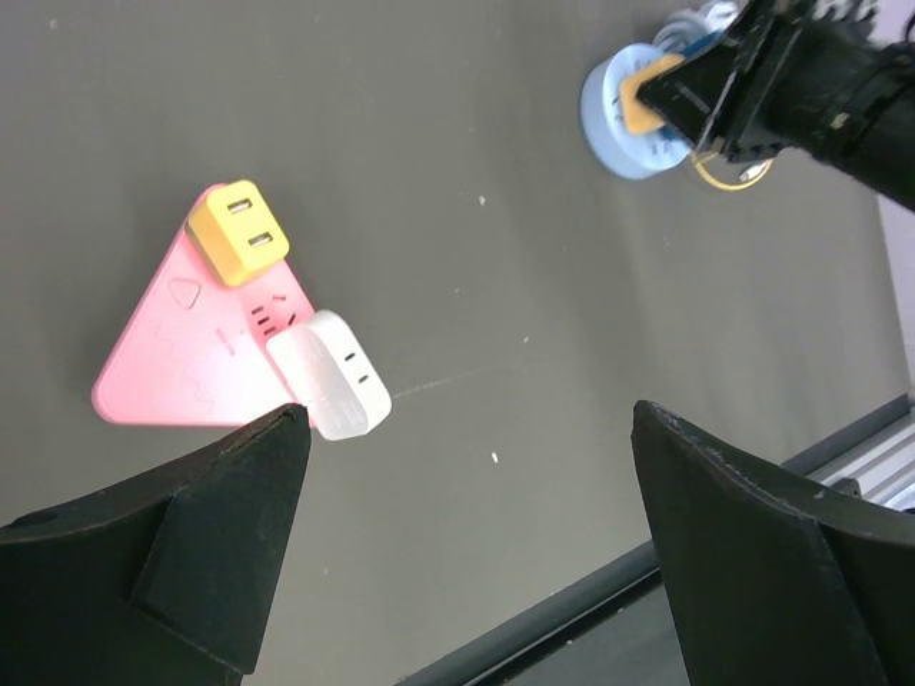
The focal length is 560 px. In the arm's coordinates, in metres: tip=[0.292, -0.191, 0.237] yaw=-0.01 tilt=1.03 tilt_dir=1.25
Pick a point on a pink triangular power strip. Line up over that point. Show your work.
Pink triangular power strip: pixel (189, 363)
Where the gripper would land: (338, 405)
Error right in the picture ≈ -0.068 m
Error up in the picture ≈ 0.020 m
Picture right, in the arm's axes = (cos(yaw), sin(yaw)) = (cos(-0.01), sin(-0.01)) = (1.000, -0.010)
Picture up, in the arm's axes = (-sin(yaw), cos(yaw)) = (0.010, 1.000)
Move = error right * picture right + error up * picture up = -0.068 * (1.000, -0.010) + 0.020 * (0.010, 1.000) = (-0.068, 0.021) m
Goal = tip + move = (0.292, -0.191) + (-0.068, 0.021) = (0.224, -0.170) m
Distance to move = sqrt((-0.068)^2 + 0.021^2) = 0.071 m
Lined up to begin with (within 0.02 m)? 0.071 >= 0.02, so no
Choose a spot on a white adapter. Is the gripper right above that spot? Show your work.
White adapter: pixel (329, 372)
Where the gripper would land: (338, 405)
Error right in the picture ≈ -0.006 m
Error up in the picture ≈ 0.016 m
Picture right, in the arm's axes = (cos(yaw), sin(yaw)) = (cos(-0.01), sin(-0.01)) = (1.000, -0.010)
Picture up, in the arm's axes = (-sin(yaw), cos(yaw)) = (0.010, 1.000)
Move = error right * picture right + error up * picture up = -0.006 * (1.000, -0.010) + 0.016 * (0.010, 1.000) = (-0.006, 0.016) m
Goal = tip + move = (0.292, -0.191) + (-0.006, 0.016) = (0.286, -0.175) m
Distance to move = sqrt((-0.006)^2 + 0.016^2) = 0.017 m
Lined up (within 0.02 m)? 0.017 < 0.02, so yes
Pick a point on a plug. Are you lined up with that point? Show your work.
Plug: pixel (233, 227)
Where the gripper would land: (338, 405)
Error right in the picture ≈ -0.052 m
Error up in the picture ≈ 0.081 m
Picture right, in the arm's axes = (cos(yaw), sin(yaw)) = (cos(-0.01), sin(-0.01)) = (1.000, -0.010)
Picture up, in the arm's axes = (-sin(yaw), cos(yaw)) = (0.010, 1.000)
Move = error right * picture right + error up * picture up = -0.052 * (1.000, -0.010) + 0.081 * (0.010, 1.000) = (-0.051, 0.082) m
Goal = tip + move = (0.292, -0.191) + (-0.051, 0.082) = (0.241, -0.109) m
Distance to move = sqrt((-0.051)^2 + 0.082^2) = 0.097 m
Lined up (within 0.02 m)? 0.097 >= 0.02, so no
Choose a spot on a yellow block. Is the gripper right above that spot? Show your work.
Yellow block: pixel (639, 120)
Where the gripper would land: (338, 405)
Error right in the picture ≈ 0.232 m
Error up in the picture ≈ 0.211 m
Picture right, in the arm's axes = (cos(yaw), sin(yaw)) = (cos(-0.01), sin(-0.01)) = (1.000, -0.010)
Picture up, in the arm's axes = (-sin(yaw), cos(yaw)) = (0.010, 1.000)
Move = error right * picture right + error up * picture up = 0.232 * (1.000, -0.010) + 0.211 * (0.010, 1.000) = (0.234, 0.209) m
Goal = tip + move = (0.292, -0.191) + (0.234, 0.209) = (0.526, 0.018) m
Distance to move = sqrt(0.234^2 + 0.209^2) = 0.314 m
Lined up (within 0.02 m)? 0.314 >= 0.02, so no
